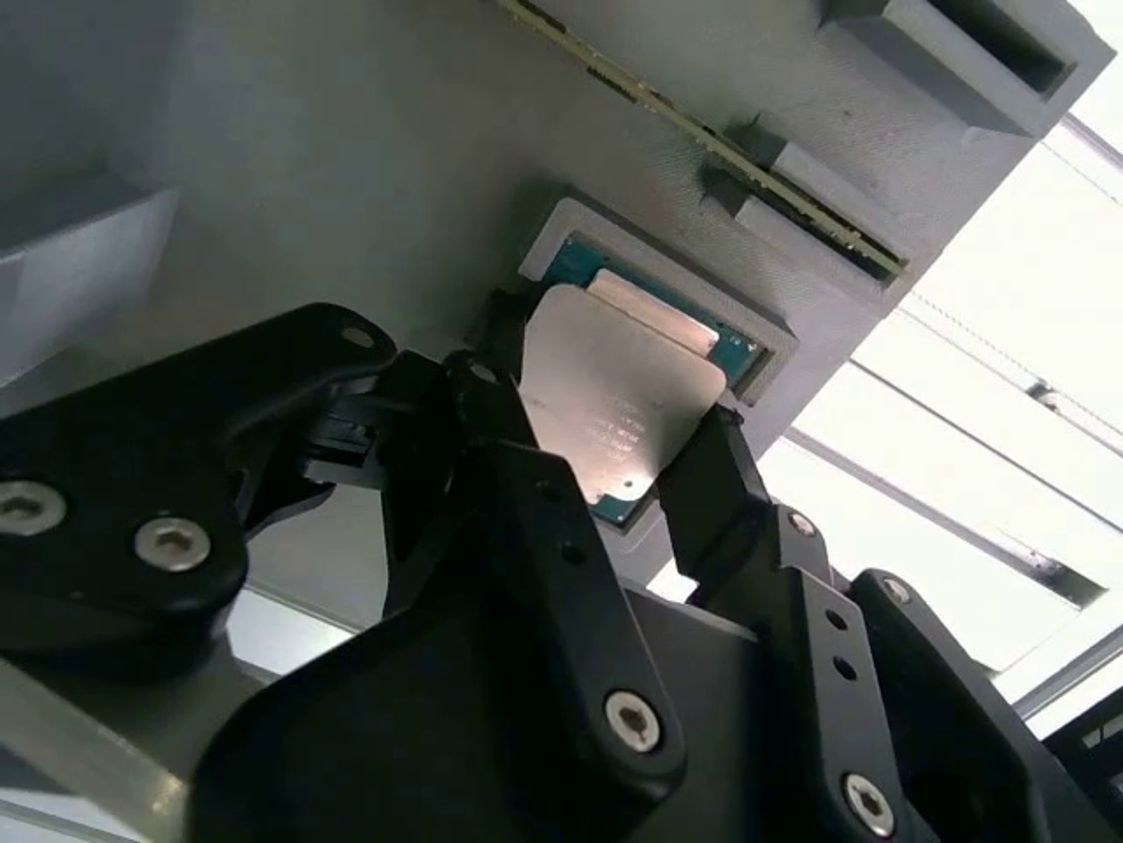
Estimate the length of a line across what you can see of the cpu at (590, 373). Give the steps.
Real size ~ 4.2 cm
Edges: (525, 323), (683, 444)
Apparent size = sqrt((683 - 525)**2 + (444 - 323)**2) = 199 px
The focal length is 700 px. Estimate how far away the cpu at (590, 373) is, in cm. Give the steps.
Depth = focal length * real size / apparent size = 700 * 4.2 / 199 = 14.8 cm
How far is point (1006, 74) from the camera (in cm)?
10.6
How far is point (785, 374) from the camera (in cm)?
15.7
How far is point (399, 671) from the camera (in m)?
0.065
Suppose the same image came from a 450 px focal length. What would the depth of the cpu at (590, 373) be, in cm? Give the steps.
Depth = focal length * real size / apparent size = 450 * 4.2 / 199 = 9.5 cm
